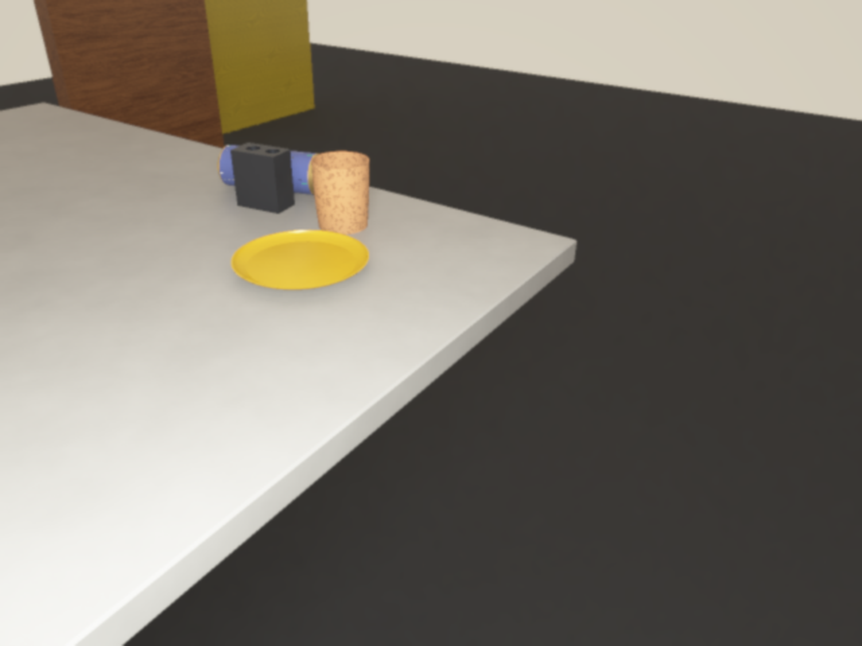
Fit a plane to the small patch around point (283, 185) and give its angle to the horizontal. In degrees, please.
approx. 90 degrees
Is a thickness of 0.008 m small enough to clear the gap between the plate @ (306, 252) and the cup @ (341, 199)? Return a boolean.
true
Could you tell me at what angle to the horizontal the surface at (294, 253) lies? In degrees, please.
approx. 0 degrees
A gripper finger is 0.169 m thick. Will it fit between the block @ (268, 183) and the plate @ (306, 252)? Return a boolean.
false
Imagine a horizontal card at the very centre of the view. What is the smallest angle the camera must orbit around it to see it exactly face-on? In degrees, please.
approx. 60 degrees
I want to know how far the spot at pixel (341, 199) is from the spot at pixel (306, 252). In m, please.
approx. 0.075 m
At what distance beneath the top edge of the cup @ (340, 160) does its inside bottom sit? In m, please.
approx. 0.072 m
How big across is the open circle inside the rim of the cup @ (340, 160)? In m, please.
approx. 0.061 m
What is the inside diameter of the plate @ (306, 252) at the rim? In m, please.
approx. 0.139 m
